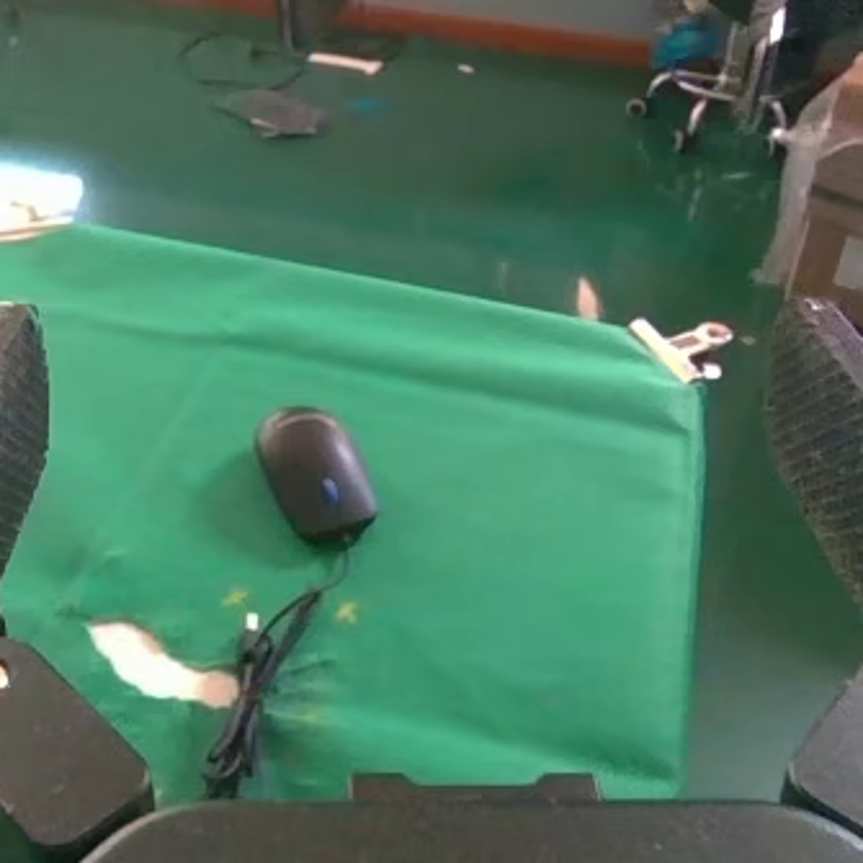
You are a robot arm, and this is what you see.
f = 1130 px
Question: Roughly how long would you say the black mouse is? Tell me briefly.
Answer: 9.1 centimeters, roughly.

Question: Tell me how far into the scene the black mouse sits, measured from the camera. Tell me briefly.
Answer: Its depth is about 68.1 centimeters.

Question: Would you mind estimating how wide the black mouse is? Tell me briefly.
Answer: I'd say 5.8 centimeters.

